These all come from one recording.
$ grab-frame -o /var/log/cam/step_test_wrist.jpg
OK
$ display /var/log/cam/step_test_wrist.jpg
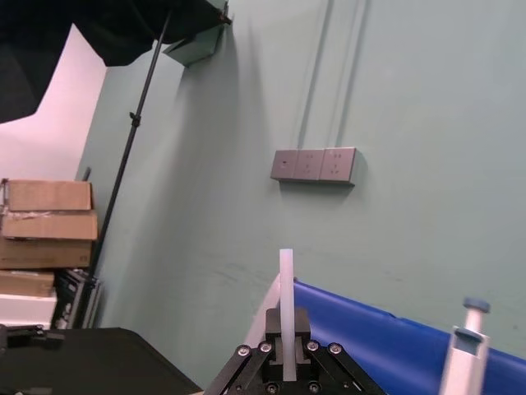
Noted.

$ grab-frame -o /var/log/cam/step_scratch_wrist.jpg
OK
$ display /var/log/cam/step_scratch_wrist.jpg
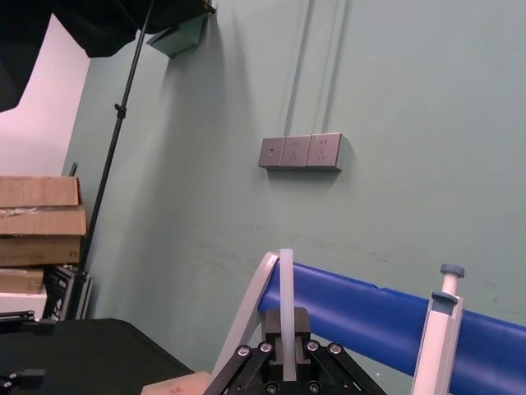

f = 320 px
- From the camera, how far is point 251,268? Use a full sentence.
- As far as I can tell, point 251,268 is 95.0 centimeters from the camera.
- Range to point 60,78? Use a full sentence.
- Point 60,78 appears at a camera distance of 219.6 centimeters.
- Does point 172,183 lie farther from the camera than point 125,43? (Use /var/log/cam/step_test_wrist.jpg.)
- yes
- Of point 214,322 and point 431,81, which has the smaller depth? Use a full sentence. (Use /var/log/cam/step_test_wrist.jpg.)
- Depth-wise, of point 214,322 and point 431,81, the nearer is point 431,81.
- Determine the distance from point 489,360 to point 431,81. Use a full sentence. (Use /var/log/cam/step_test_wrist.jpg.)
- Taking depth into account, point 489,360 and point 431,81 are 64.8 centimeters apart.
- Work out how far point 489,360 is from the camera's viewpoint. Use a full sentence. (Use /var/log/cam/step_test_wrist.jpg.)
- Point 489,360 is at a depth of 25.5 centimeters.
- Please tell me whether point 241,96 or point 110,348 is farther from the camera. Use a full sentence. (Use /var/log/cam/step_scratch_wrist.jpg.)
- Measured from the camera, the farther of point 241,96 and point 110,348 is point 241,96.
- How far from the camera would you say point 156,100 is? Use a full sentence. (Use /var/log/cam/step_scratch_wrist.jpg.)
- Point 156,100 lies at roughly 152.1 centimeters from the camera.
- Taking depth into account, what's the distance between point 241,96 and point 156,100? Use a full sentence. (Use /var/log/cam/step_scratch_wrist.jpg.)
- The distance separating point 241,96 and point 156,100 is roughly 60.1 centimeters.
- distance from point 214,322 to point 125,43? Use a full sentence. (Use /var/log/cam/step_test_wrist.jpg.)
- The distance from point 214,322 to point 125,43 is 100.7 centimeters.
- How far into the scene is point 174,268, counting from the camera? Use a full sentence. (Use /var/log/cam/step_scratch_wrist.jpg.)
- Point 174,268 appears at a camera distance of 119.2 centimeters.
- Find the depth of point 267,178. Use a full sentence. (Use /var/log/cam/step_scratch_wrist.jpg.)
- The camera is separated from point 267,178 by 97.1 centimeters.
